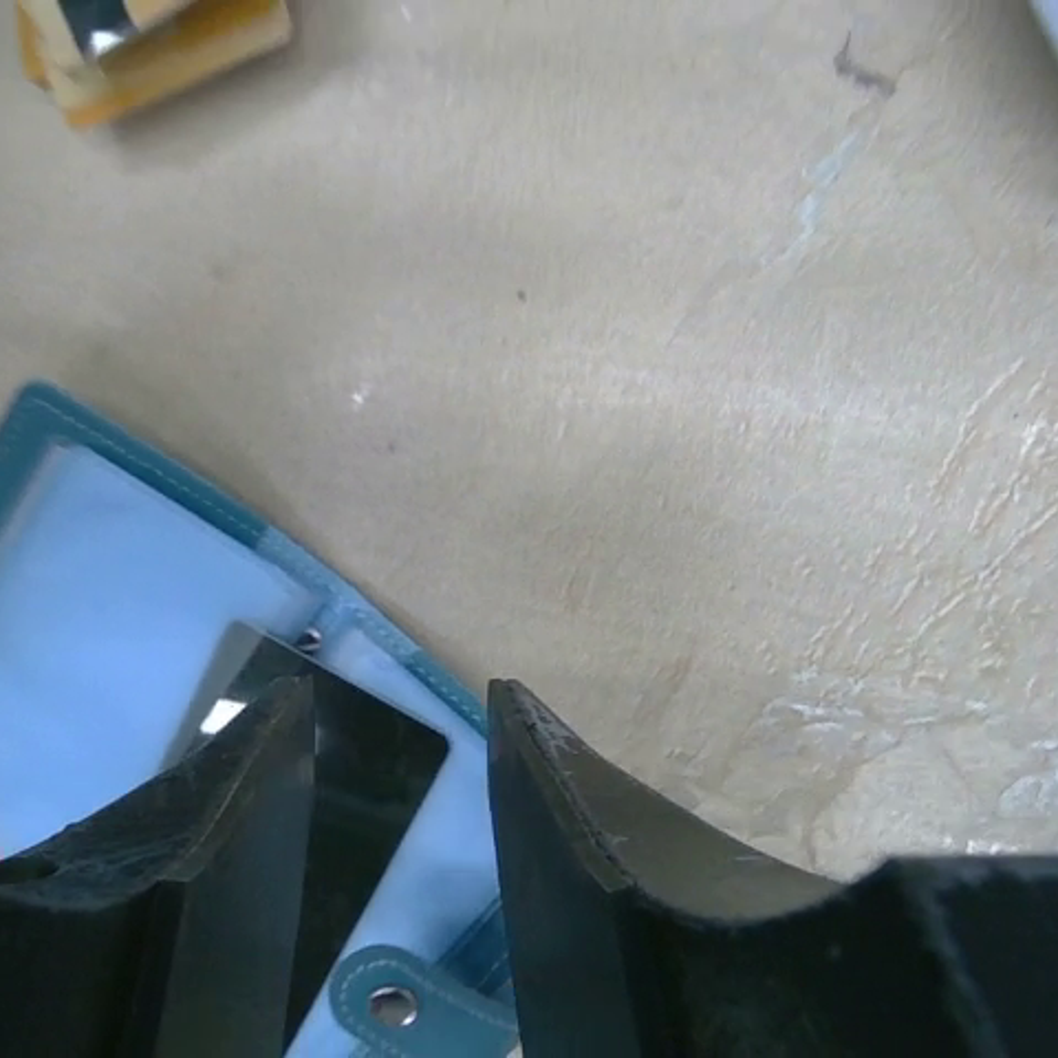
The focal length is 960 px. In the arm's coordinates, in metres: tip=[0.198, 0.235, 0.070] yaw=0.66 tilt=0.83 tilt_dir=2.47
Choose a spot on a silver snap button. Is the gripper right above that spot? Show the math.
Silver snap button: pixel (395, 1003)
Where the gripper would land: (471, 661)
Gap right in the image ≈ -0.009 m
Gap up in the image ≈ -0.061 m
Image right, in the arm's axes = (cos(yaw), sin(yaw)) = (cos(0.66), sin(0.66)) = (0.790, 0.613)
Image up, in the arm's axes = (-sin(yaw), cos(yaw)) = (-0.613, 0.790)
Move = gap right × image right + gap up × image up = -0.009 × (0.790, 0.613) + (-0.061) × (-0.613, 0.790) = (0.030, -0.054) m
Target = tip + move = (0.198, 0.235) + (0.030, -0.054) = (0.228, 0.181) m
Length of the move = √(0.030² + (-0.054)²) = 0.062 m
Lined up (within 0.02 m)? 0.062 ≥ 0.02, so no
